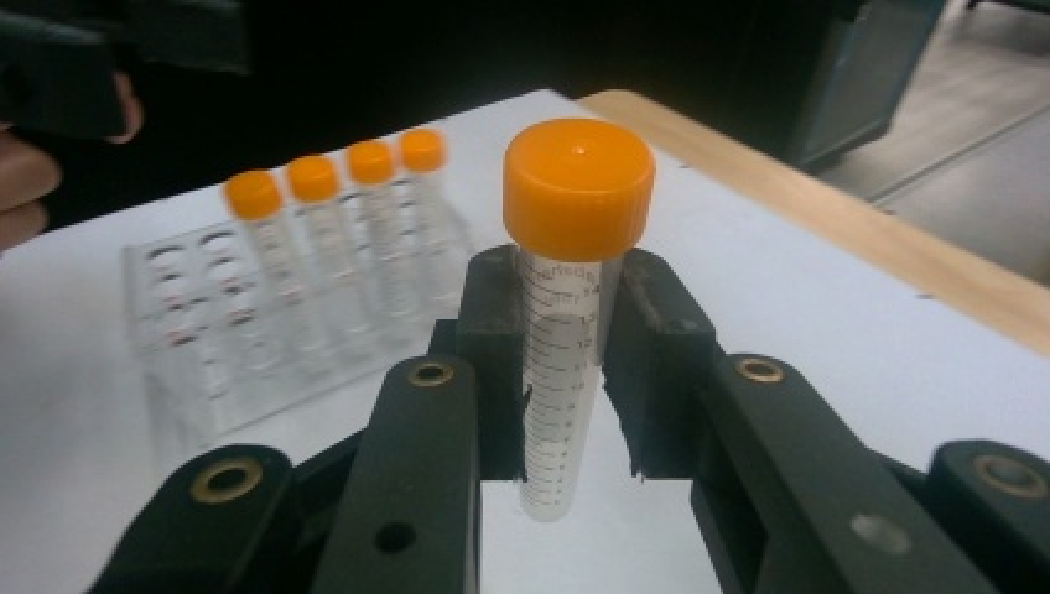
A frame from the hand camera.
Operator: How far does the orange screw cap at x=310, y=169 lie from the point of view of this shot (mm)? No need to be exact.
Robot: 216 mm
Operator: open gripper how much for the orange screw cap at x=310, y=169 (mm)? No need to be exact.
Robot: 17 mm
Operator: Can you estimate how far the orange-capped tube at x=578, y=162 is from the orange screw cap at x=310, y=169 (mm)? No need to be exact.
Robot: 177 mm
